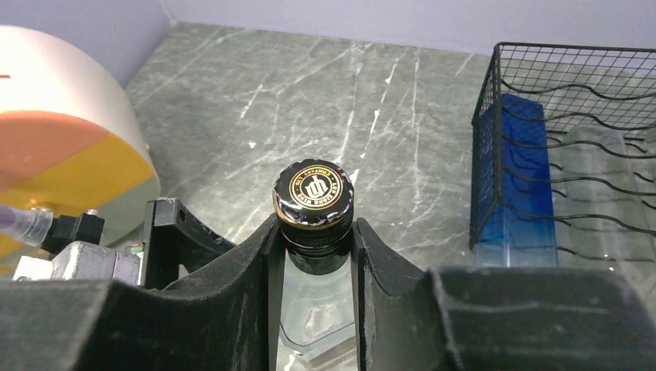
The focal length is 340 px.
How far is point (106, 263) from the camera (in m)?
0.122
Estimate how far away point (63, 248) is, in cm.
12.3
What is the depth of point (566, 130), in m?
0.476
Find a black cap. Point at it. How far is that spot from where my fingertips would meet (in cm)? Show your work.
Where the fingertips would meet: pixel (321, 226), depth ~ 14.9 cm
Black cap: pixel (312, 188), depth ~ 11.3 cm
Ahead = object depth - fingertip depth = 11.3 - 14.9 = -3.6 cm
Right of the fingertips ~ -0.1 cm
Down from the fingertips ~ -1.7 cm
Distance = sqrt(ahead**2 + right**2 + down**2) = sqrt((-3.6)**2 + (-0.1)**2 + (-1.7)**2) = 4.0 cm
